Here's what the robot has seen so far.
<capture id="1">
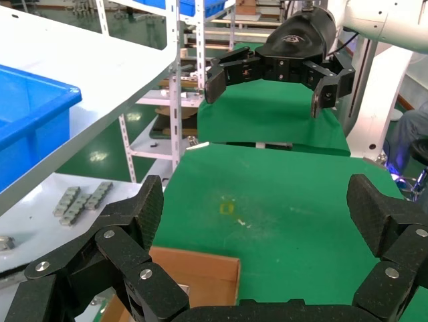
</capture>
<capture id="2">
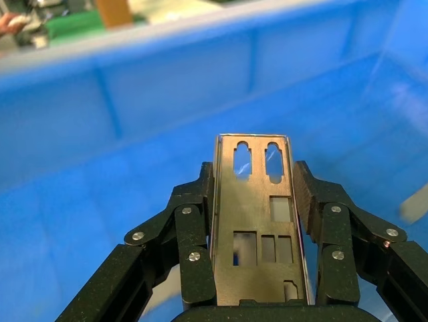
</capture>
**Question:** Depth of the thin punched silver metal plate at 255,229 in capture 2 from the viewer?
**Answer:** 14.3cm

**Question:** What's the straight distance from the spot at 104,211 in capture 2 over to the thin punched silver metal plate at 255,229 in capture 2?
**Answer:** 12.4cm

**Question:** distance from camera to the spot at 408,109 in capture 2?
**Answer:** 29.0cm

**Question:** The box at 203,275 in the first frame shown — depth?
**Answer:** 52.4cm

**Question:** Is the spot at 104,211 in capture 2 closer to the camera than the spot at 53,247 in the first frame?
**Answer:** yes

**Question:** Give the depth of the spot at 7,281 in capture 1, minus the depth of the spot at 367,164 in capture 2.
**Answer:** 38.6cm

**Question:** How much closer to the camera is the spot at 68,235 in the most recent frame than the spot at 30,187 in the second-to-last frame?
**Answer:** 11.1cm

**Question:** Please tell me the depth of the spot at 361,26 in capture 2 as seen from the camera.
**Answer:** 30.8cm

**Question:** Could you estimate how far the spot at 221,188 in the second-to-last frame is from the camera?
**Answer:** 74.4cm

